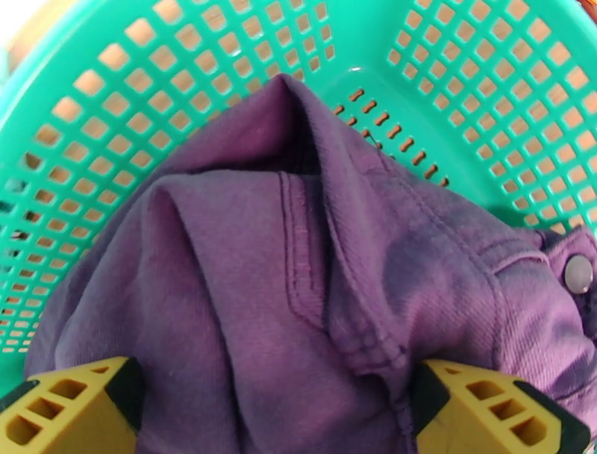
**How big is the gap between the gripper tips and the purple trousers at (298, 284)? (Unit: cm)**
About 3.4 cm

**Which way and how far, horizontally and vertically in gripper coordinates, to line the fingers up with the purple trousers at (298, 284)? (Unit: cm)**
0.3 cm right, then 3.2 cm up

